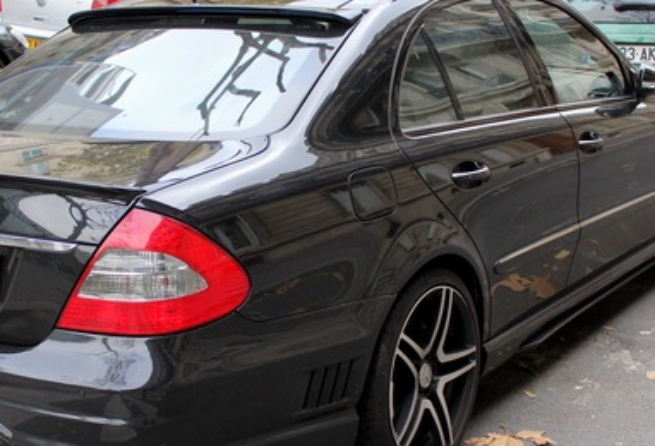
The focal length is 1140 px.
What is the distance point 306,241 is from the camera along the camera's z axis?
321 centimetres

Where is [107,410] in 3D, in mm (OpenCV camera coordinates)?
(-556, 474, 2854)

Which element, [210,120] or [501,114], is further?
[501,114]

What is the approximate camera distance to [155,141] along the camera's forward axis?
338 cm

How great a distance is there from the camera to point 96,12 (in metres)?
4.27

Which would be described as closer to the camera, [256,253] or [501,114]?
[256,253]

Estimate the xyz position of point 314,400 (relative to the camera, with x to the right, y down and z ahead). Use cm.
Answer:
(-4, 51, 327)

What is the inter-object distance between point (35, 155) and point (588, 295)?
267 centimetres

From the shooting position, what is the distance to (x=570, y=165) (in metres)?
4.60

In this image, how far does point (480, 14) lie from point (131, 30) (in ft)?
4.35

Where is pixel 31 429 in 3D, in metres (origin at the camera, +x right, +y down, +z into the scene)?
(-0.77, 0.54, 2.94)

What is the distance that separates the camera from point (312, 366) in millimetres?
3226

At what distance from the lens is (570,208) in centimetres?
464

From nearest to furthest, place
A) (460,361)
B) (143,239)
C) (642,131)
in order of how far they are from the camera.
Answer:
(143,239)
(460,361)
(642,131)

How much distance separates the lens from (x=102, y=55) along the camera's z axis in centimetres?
398

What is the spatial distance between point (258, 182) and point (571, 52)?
2349mm

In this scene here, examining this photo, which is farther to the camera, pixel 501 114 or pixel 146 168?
pixel 501 114

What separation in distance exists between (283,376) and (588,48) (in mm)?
2719

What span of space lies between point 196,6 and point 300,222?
117cm

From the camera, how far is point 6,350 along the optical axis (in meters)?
3.00

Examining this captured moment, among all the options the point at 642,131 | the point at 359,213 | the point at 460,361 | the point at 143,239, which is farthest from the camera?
the point at 642,131

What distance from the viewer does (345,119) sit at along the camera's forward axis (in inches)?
139

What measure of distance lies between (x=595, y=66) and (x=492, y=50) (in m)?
0.96
